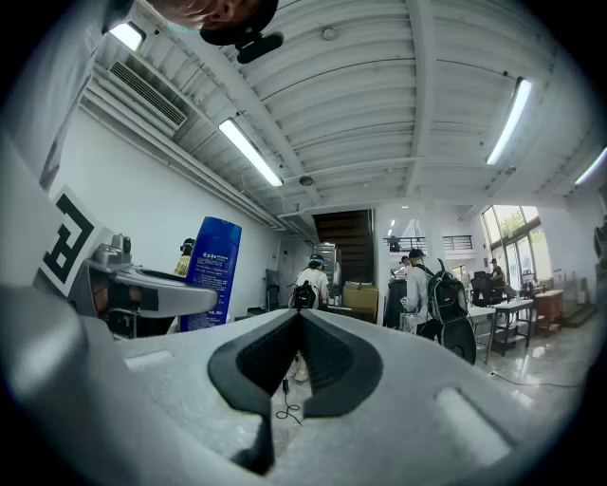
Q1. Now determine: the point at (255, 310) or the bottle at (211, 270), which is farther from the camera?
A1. The point at (255, 310) is farther.

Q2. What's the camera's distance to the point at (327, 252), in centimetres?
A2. Roughly 279.5 cm from the viewpoint.

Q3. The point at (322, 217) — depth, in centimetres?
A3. Depth: 336.1 cm.

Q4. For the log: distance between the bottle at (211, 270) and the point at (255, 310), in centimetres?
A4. Approximately 348.4 cm.

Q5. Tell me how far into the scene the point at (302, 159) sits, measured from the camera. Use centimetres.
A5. Roughly 199.1 cm from the viewpoint.

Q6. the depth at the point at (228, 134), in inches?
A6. The depth is 50.7 in.

